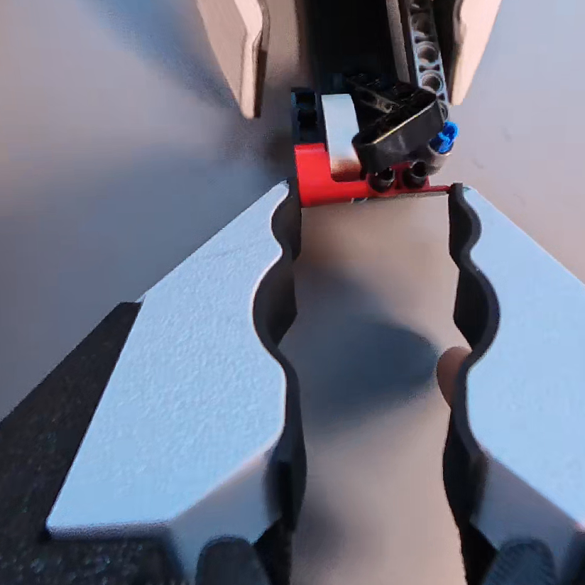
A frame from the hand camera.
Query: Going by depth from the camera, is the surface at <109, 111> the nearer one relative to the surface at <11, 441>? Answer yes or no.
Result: no
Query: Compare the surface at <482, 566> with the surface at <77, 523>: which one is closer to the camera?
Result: the surface at <77, 523>
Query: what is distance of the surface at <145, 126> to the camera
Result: 16.3 cm
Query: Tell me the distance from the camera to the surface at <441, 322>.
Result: 15.6 cm
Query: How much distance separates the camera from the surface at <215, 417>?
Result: 7.9 cm
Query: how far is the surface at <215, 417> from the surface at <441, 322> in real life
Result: 9.4 cm
